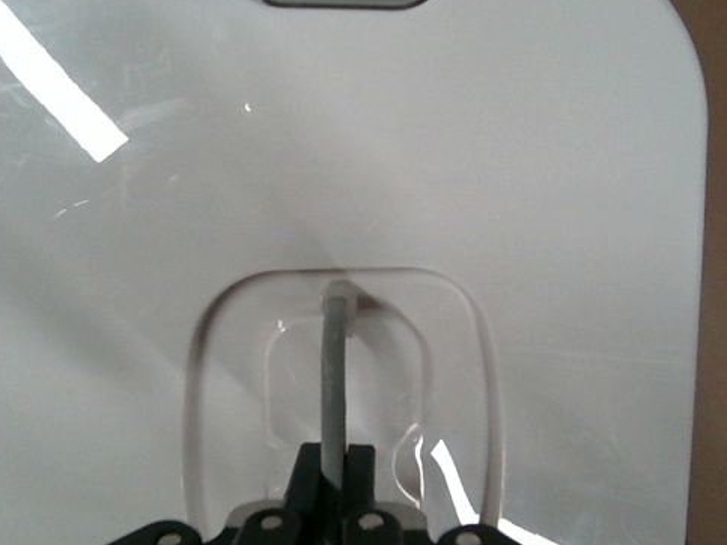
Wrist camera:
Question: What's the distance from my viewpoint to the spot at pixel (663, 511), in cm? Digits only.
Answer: 18.1

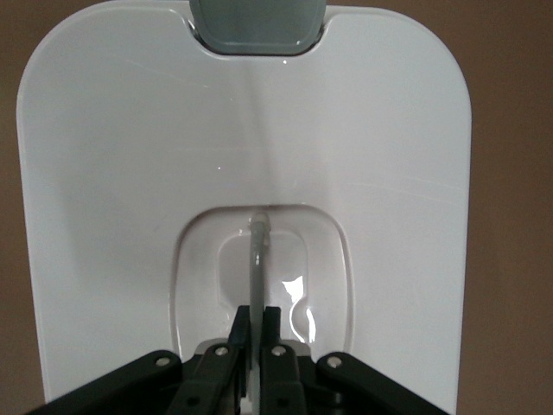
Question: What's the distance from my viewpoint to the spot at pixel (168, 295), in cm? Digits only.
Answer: 17.2

